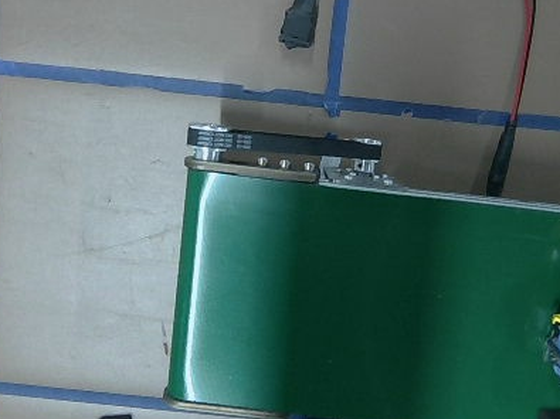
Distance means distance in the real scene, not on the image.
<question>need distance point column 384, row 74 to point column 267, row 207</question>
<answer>13.3 centimetres</answer>
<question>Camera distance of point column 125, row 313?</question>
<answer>48.4 centimetres</answer>
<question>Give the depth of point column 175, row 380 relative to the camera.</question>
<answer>41.6 centimetres</answer>
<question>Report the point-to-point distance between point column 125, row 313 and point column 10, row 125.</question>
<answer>15.7 centimetres</answer>
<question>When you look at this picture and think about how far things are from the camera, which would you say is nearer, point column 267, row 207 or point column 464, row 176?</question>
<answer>point column 267, row 207</answer>
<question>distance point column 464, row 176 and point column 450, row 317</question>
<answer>10.9 centimetres</answer>
